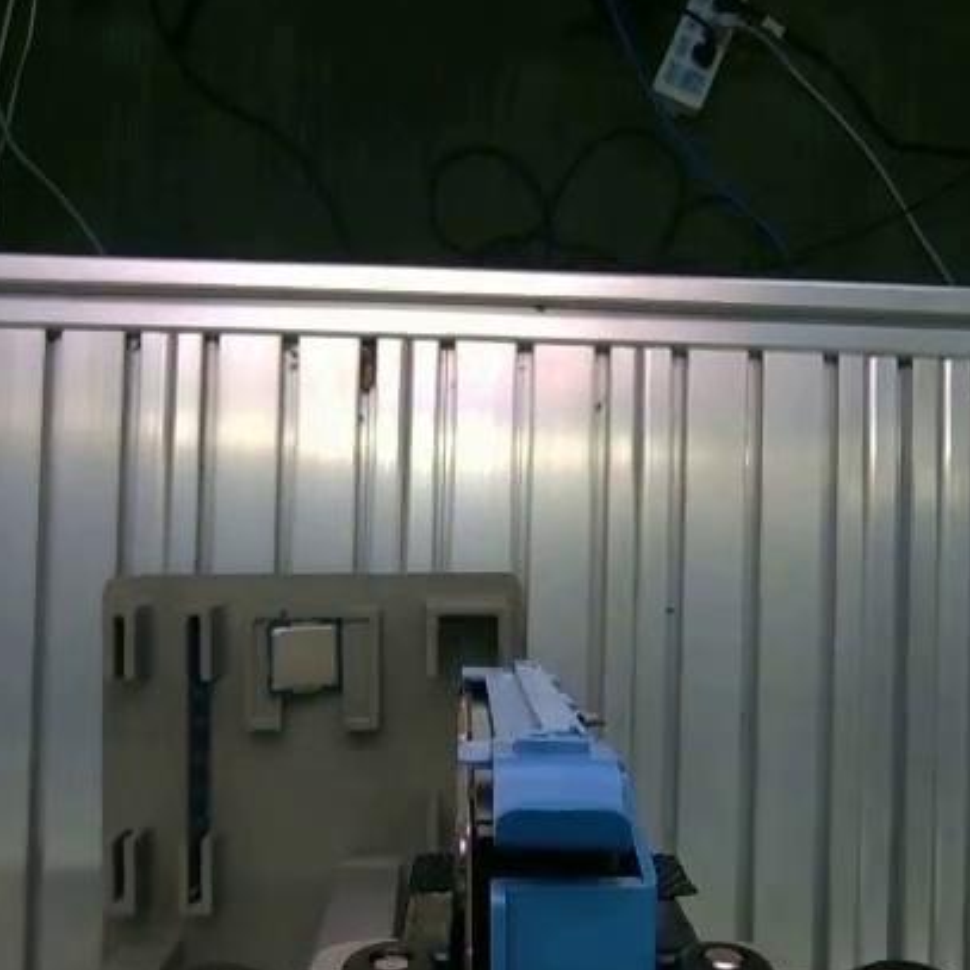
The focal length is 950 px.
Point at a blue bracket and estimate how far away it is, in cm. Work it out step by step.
Pixel: (570, 928)
Endpoints: (489, 887), (651, 871)
Size in the image = sqrt((651 - 489)**2 + (887 - 871)**2) = 163 px
Actual size ~ 2.1 cm
Distance = focal length * actual size / size in the image = 950 * 2.1 / 163 = 12.2 cm
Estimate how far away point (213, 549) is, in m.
0.477
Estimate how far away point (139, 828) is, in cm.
46.3
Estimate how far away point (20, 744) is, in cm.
47.1
